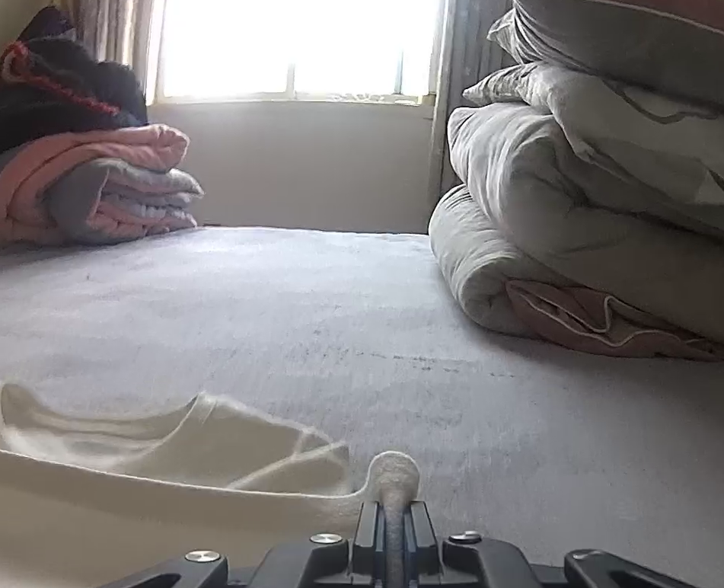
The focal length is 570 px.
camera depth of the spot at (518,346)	0.539 meters.
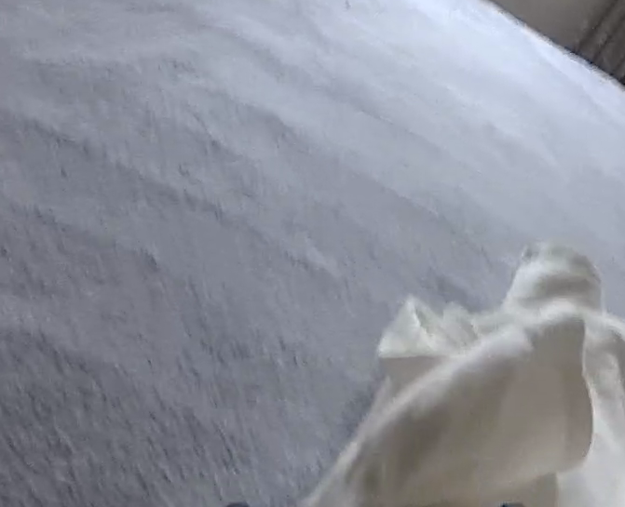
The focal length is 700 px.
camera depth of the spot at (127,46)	0.423 meters.
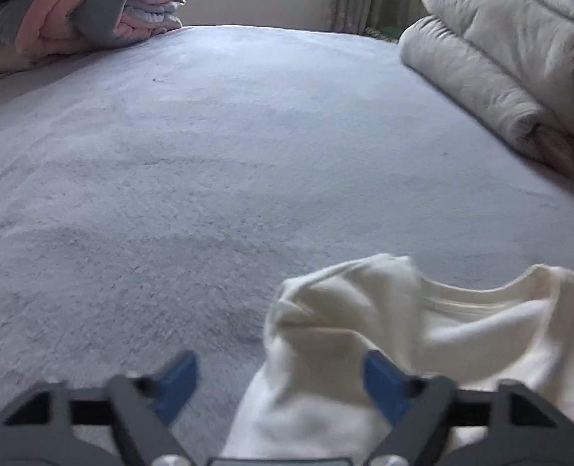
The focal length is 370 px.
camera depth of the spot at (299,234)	0.271 meters.
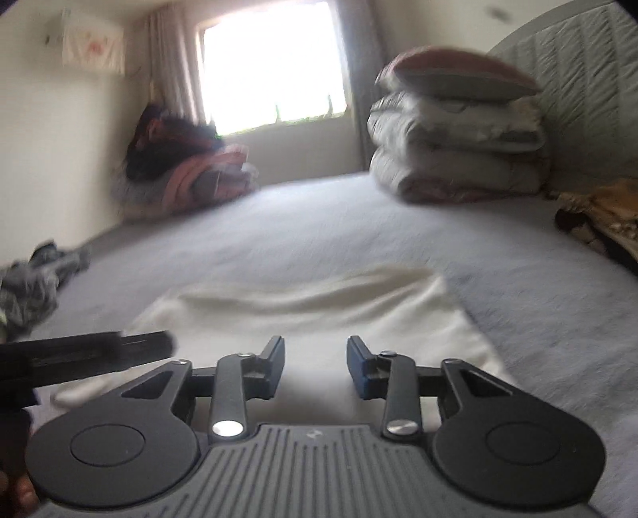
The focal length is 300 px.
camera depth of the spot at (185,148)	1.185 meters.
